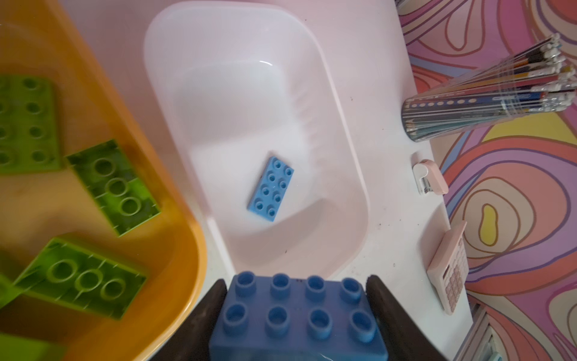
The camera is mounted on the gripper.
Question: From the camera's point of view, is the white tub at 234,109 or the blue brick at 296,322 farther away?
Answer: the white tub

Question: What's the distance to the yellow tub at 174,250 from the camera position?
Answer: 18.2cm

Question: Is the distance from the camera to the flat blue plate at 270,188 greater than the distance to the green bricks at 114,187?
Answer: yes

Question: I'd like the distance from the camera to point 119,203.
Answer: 15.4cm

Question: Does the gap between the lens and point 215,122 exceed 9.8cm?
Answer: yes

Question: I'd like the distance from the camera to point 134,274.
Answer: 15.4cm

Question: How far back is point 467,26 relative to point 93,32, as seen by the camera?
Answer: 21.8cm

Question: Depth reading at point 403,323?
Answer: 6.0cm

